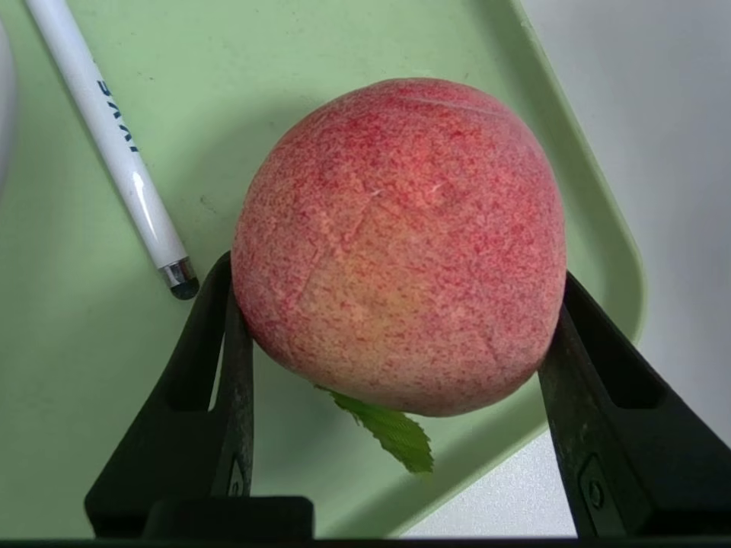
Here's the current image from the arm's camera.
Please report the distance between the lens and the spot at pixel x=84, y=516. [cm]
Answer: The camera is 13.8 cm from the spot at pixel x=84, y=516.
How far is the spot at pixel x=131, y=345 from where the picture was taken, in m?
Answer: Roughly 0.138 m.
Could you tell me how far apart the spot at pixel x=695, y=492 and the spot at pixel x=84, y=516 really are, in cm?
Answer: About 15.0 cm apart.
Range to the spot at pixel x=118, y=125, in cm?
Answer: Roughly 12.8 cm.
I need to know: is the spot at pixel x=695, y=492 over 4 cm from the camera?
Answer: yes
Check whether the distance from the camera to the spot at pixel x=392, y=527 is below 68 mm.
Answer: no
